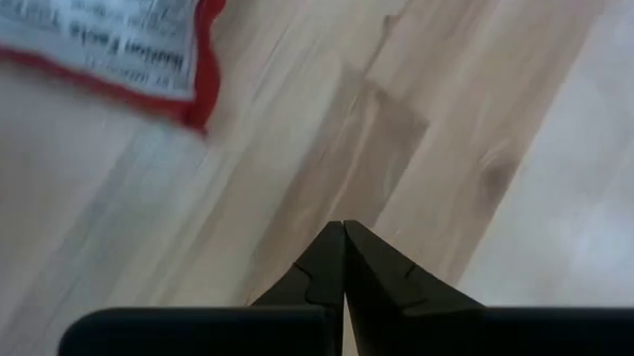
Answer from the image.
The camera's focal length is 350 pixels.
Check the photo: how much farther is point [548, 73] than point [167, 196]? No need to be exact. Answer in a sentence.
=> Seen from the camera, point [548, 73] lies further off than point [167, 196] by about 3 cm.
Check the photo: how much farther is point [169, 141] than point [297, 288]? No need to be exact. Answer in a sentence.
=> Seen from the camera, point [169, 141] lies further off than point [297, 288] by about 5 cm.
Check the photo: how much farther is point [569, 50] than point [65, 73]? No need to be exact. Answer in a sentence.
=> Seen from the camera, point [569, 50] lies further off than point [65, 73] by about 6 cm.
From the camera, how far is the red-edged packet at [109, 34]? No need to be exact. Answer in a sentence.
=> From the viewpoint of this photo, the red-edged packet at [109, 34] is 8 cm away.
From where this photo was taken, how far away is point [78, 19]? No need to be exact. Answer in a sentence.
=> By my estimate, point [78, 19] is 8 cm from the camera.
